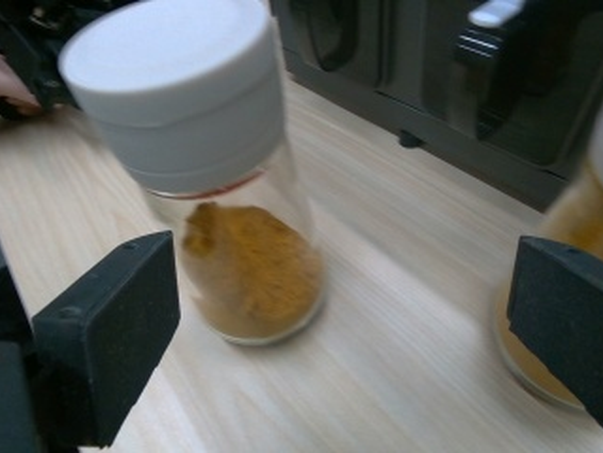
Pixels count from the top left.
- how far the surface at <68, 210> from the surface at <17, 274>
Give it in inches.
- approx 2.1 inches
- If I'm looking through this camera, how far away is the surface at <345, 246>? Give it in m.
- That's 0.240 meters.
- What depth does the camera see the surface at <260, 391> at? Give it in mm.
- Approximately 194 millimeters.
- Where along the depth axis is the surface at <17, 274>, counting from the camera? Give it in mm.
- About 253 millimeters.
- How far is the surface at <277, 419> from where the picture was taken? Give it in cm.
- Around 18.5 centimeters.
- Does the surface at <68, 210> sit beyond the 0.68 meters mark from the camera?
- no
